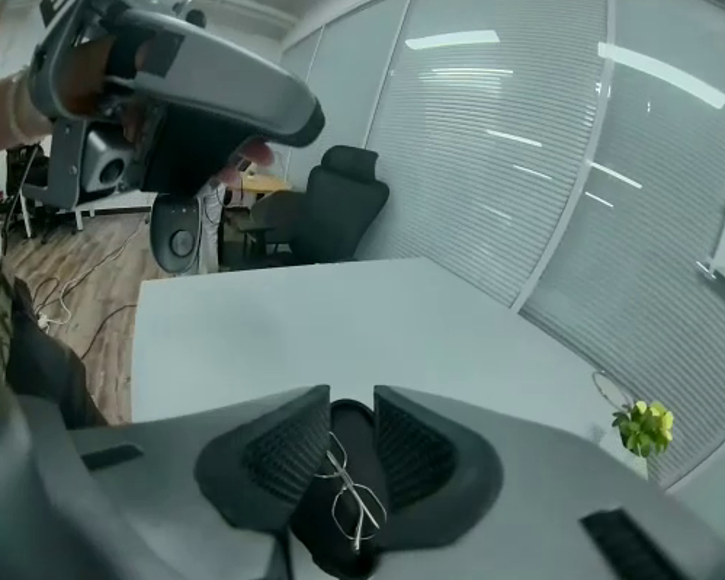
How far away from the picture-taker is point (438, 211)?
0.89m

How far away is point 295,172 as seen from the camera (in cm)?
170.0

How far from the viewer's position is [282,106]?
0.06 m

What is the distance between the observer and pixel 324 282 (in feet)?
1.72

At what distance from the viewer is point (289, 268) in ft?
1.73

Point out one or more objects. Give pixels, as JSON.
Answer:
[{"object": "case", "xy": [345, 512]}]

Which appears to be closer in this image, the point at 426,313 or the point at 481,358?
the point at 481,358

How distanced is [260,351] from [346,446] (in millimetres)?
182

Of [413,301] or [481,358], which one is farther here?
[413,301]

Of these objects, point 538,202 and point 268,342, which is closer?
point 268,342

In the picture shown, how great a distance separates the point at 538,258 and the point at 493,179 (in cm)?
33.0

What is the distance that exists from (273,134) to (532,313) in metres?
0.90

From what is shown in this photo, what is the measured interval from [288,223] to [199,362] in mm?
1107

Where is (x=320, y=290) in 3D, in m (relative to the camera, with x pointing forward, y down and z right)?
(0.492, 0.001, -0.096)

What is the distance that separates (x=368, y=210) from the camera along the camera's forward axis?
1025 mm

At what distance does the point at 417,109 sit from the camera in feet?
2.73

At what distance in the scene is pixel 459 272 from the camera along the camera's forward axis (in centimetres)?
86.3

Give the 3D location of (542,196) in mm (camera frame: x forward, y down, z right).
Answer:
(586, -303, 615)
